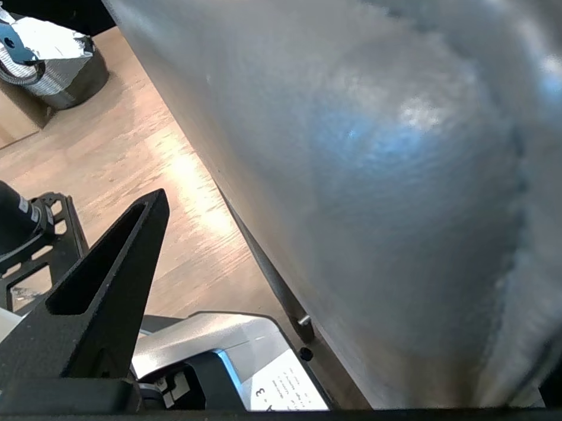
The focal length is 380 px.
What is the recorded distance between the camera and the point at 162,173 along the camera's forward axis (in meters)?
1.333

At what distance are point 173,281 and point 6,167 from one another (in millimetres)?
1160

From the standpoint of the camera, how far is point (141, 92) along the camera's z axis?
5.716 feet

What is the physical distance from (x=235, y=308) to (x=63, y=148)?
47.68 inches

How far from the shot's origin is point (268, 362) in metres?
0.600

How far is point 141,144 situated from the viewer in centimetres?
148.8

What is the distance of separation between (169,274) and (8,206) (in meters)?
0.606

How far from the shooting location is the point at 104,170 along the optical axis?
1452 millimetres

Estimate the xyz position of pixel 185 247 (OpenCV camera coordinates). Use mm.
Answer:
(-270, 106, 1094)

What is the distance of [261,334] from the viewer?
625 millimetres

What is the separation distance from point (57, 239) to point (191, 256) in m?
0.549

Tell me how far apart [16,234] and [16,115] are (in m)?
1.355

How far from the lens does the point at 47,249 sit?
20.82 inches

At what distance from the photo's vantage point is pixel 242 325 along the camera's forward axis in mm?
635

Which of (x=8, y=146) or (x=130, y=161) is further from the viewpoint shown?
(x=8, y=146)

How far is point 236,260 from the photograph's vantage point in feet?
3.312

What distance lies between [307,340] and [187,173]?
2.408 feet

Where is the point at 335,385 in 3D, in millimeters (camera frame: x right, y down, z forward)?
(107, 345, 745)

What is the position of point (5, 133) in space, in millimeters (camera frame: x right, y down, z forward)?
(-1136, -318, 1583)
